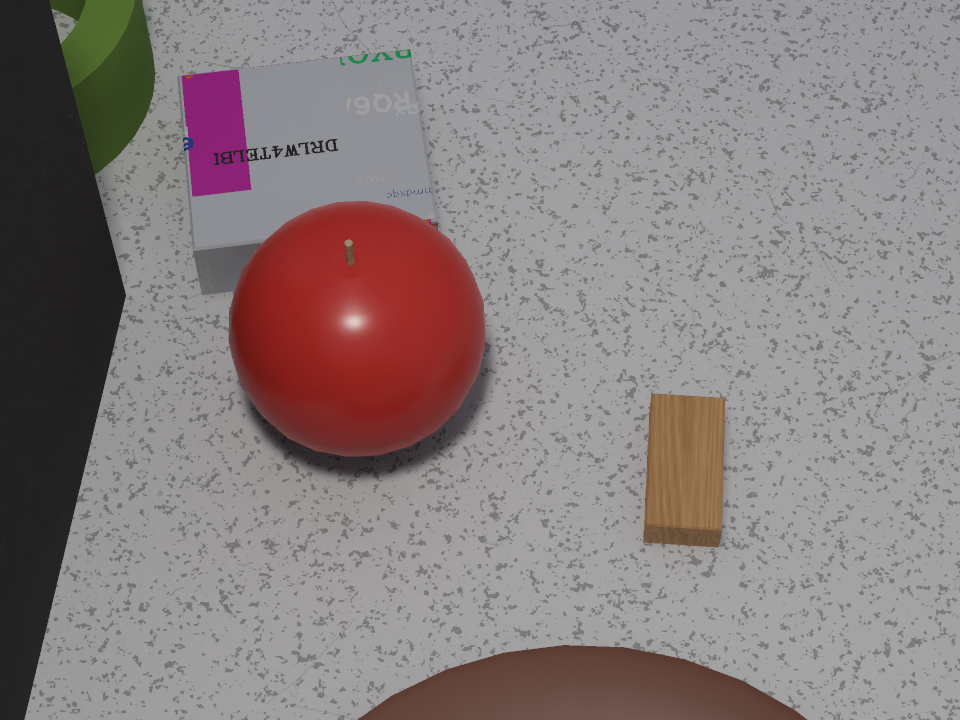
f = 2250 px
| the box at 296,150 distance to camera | 756 millimeters |
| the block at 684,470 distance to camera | 707 millimeters |
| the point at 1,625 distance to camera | 643 millimeters |
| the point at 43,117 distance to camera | 637 millimeters |
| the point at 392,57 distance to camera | 776 millimeters |
